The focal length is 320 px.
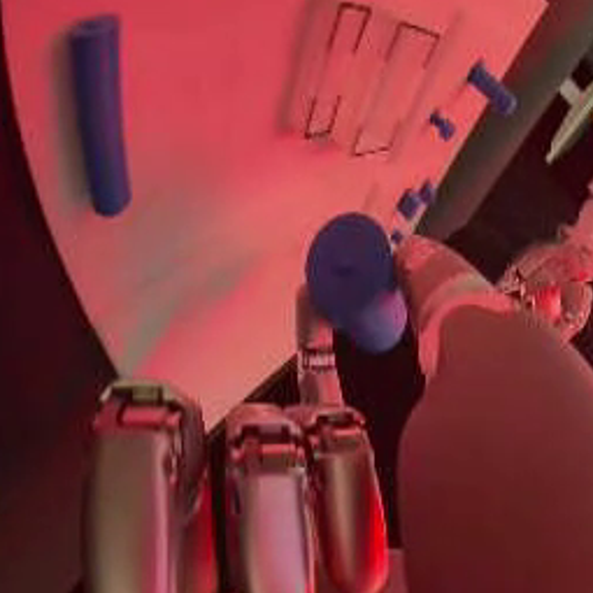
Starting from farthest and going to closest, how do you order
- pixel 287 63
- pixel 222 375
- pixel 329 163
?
pixel 222 375
pixel 329 163
pixel 287 63

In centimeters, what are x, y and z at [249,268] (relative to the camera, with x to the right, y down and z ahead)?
(-3.2, -1.6, 22.2)

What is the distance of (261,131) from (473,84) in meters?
0.19

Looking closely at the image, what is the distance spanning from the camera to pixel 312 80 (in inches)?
5.43

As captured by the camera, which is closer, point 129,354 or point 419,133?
point 129,354

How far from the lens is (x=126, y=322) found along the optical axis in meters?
0.17

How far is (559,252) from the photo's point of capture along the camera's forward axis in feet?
1.00

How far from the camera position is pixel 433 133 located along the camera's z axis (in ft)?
0.86

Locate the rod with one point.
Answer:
(96, 110)

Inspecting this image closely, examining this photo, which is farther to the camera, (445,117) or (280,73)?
(445,117)

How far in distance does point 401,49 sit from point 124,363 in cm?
20.5

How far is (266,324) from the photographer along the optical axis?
0.29 metres

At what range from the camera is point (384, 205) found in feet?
0.98

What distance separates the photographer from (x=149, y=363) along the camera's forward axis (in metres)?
0.20

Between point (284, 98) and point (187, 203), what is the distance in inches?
2.38

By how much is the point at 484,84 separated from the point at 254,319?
0.816ft

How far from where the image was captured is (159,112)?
114 millimetres

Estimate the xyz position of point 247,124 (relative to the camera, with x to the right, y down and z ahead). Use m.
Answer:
(-0.025, -0.065, 0.146)
